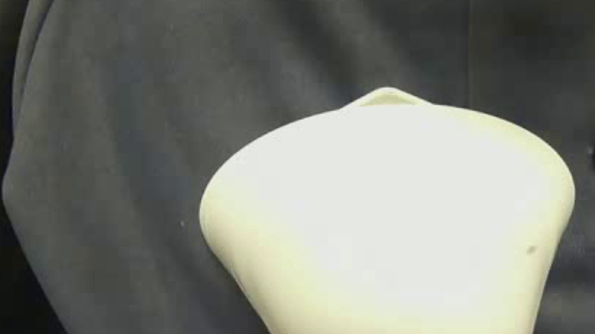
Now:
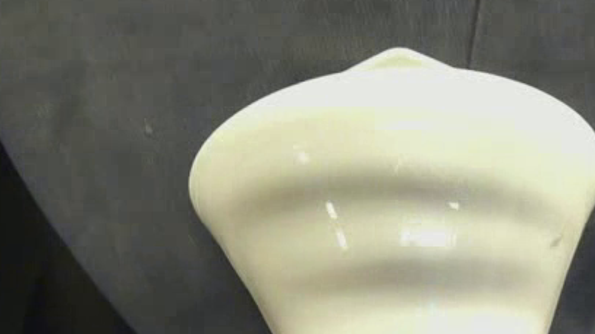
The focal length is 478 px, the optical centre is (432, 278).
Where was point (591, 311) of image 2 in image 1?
out of view
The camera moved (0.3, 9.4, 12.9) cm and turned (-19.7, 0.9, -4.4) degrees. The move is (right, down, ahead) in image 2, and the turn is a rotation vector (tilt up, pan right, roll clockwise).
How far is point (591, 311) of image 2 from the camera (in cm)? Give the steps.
Match in image 1: out of view, so can't triangulate
Depth by eye ≈ 18.5 cm
